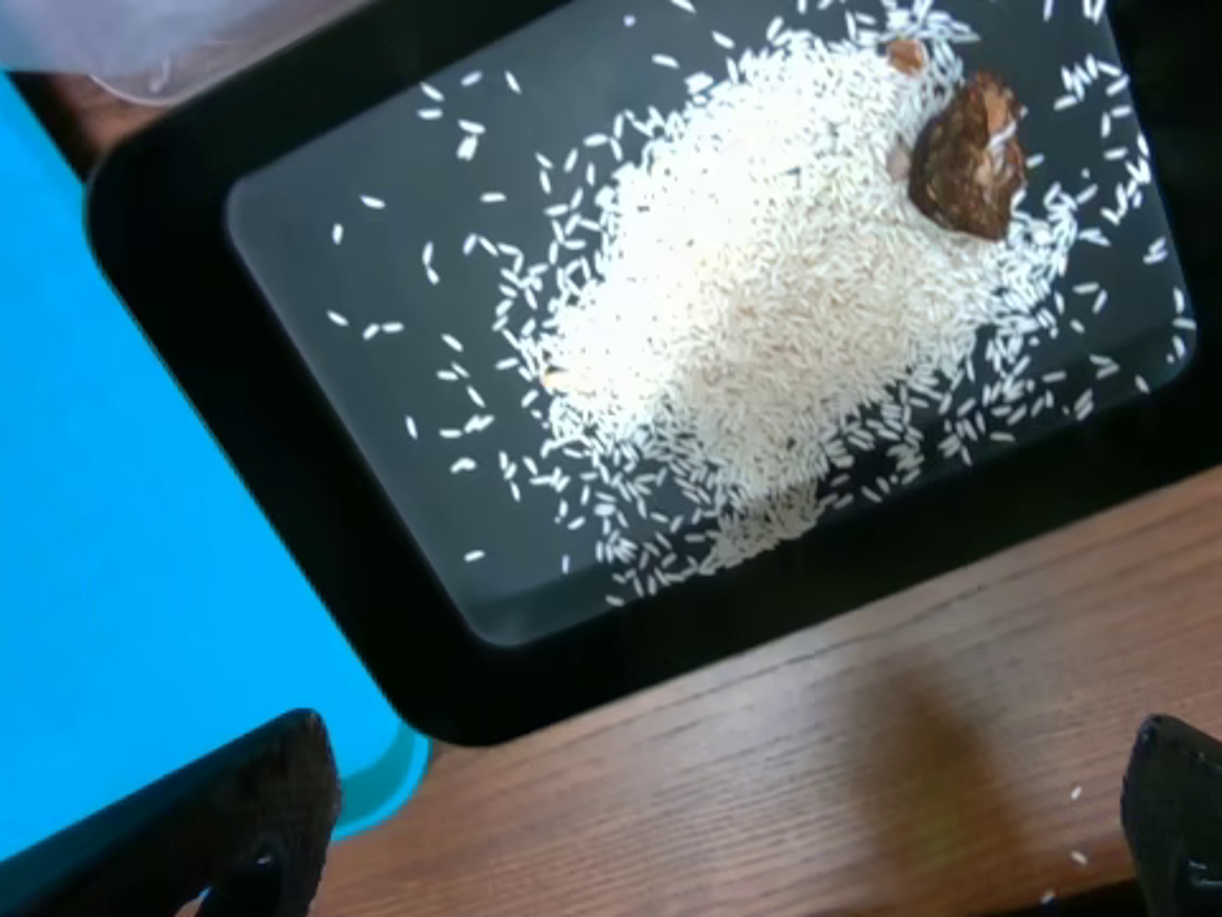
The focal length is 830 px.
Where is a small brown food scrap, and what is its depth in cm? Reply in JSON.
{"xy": [968, 169], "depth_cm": 19.9}
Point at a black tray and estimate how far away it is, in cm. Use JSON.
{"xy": [492, 658], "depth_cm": 27.5}
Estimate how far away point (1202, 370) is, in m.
0.239
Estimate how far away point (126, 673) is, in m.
0.285
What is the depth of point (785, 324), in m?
0.239
